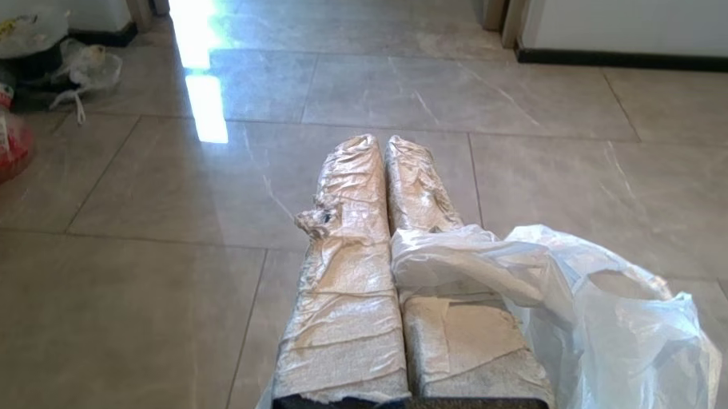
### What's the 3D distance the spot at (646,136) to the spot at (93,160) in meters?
1.34

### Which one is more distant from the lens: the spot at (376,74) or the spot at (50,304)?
spot at (376,74)

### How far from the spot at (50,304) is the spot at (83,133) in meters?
0.53

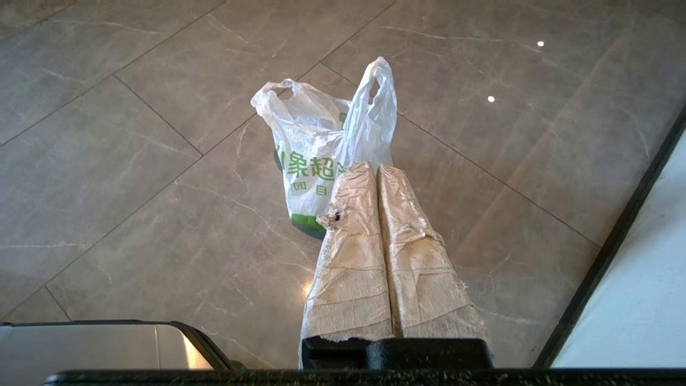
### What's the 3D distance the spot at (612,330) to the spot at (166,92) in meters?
1.11

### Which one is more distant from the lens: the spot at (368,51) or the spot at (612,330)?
spot at (368,51)

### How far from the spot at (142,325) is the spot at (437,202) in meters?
0.61

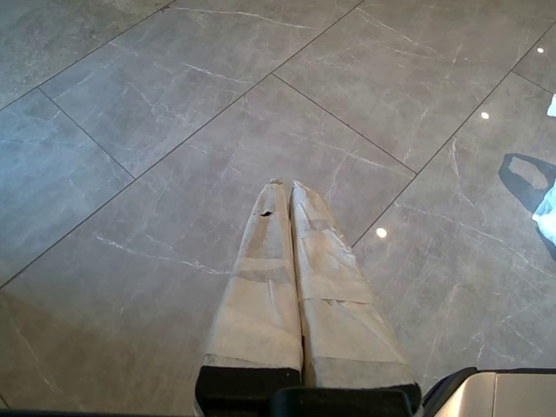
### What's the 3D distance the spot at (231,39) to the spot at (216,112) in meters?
0.24

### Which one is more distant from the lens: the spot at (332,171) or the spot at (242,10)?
spot at (242,10)

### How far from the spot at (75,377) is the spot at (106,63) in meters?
0.73

